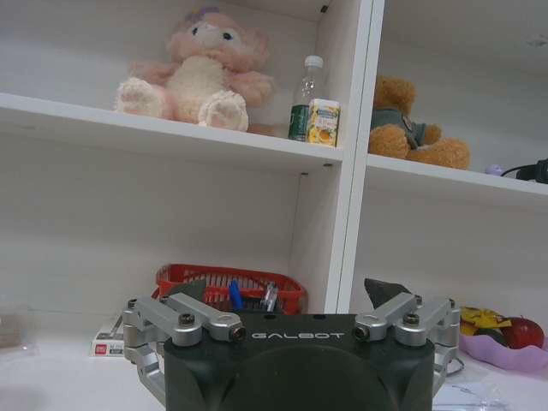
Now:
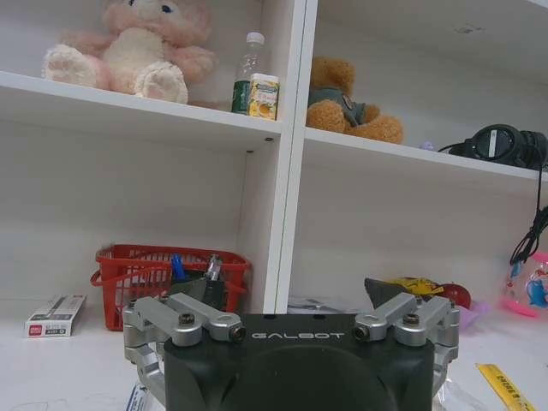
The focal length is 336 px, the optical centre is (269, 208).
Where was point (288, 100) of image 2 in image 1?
[350, 126]
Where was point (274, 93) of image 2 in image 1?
[334, 119]
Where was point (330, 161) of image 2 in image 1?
[388, 184]
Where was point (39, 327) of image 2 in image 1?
[104, 346]
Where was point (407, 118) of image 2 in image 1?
[468, 137]
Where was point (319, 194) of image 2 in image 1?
[374, 217]
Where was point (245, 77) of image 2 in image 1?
[304, 101]
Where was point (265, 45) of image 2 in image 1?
[324, 68]
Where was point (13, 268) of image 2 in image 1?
[78, 283]
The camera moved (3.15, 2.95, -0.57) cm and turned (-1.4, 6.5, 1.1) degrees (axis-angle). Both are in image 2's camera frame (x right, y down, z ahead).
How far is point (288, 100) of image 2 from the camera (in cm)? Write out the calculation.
In image 1: (350, 126)
Lens distortion: small
Without the rotation = (350, 126) rotated by (1.4, -6.5, -1.1) degrees = (309, 118)
Shift in x = 309 - 288 = 21 px
Pixels from centre = 309 - 269 = 40 px
Depth = (focal length × move right - pixels from centre × move ahead) / shift = (336 × 3.15 - 40 × (-0.57)) / 21 = (1058.4 - (-22.8)) / 21 = 1081.2 / 21 = 51.5 cm
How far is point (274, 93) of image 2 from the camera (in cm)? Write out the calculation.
In image 1: (334, 119)
Lens distortion: small
Without the rotation = (334, 119) rotated by (1.4, -6.5, -1.1) degrees = (294, 111)
Shift in x = 294 - 274 = 20 px
Pixels from centre = 294 - 269 = 25 px
Depth = (focal length × move right - pixels from centre × move ahead) / shift = (336 × 3.15 - 25 × (-0.57)) / 20 = (1058.4 - (-14.25)) / 20 = 1072.65 / 20 = 53.6 cm
